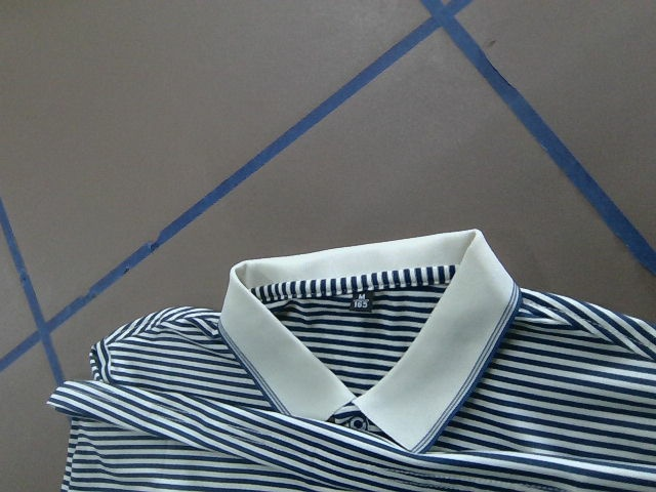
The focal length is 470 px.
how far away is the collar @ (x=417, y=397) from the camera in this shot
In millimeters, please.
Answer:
272 millimeters
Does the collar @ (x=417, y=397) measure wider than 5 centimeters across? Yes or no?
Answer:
yes
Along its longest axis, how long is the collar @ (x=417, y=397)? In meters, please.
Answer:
0.16 meters
